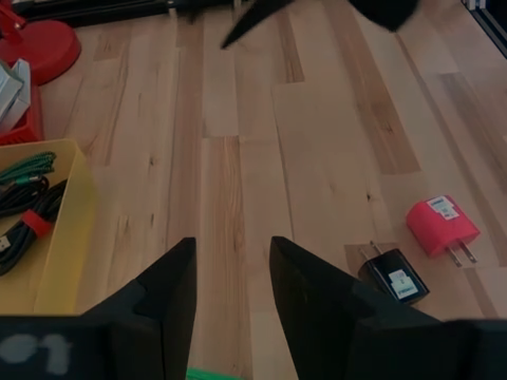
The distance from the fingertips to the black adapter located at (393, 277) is 20.2 centimetres.
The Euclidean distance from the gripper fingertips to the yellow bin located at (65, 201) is 24.1 centimetres.
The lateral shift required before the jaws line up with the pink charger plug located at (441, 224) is 17.9 centimetres right.
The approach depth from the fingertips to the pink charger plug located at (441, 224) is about 15.1 centimetres.
